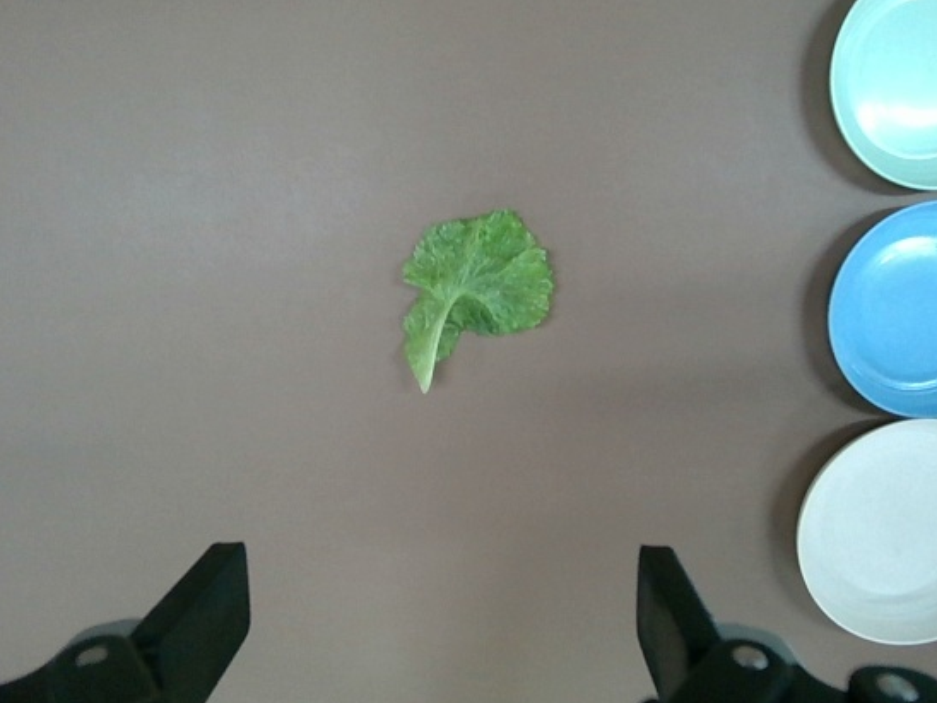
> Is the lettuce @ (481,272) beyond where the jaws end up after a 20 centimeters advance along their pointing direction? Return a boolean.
True
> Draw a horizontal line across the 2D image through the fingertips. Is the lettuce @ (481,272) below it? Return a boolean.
False
